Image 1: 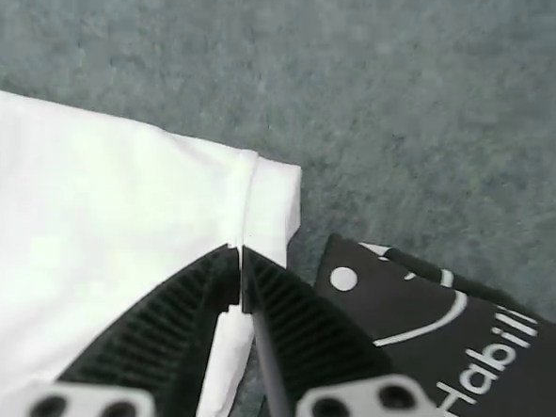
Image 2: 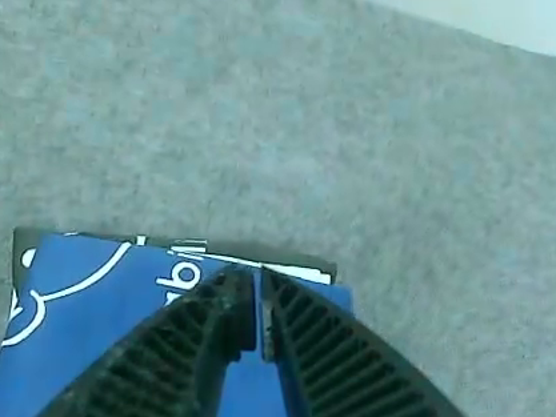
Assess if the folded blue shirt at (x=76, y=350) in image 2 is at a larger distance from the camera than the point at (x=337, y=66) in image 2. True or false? false
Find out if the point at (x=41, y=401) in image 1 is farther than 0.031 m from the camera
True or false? true
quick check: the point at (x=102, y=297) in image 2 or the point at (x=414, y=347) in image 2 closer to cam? point at (x=102, y=297) in image 2
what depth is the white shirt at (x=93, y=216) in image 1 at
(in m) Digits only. 0.181
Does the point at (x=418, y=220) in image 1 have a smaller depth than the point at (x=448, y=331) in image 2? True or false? true
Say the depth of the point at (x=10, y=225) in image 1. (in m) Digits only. 0.178
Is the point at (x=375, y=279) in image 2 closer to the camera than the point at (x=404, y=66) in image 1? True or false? false
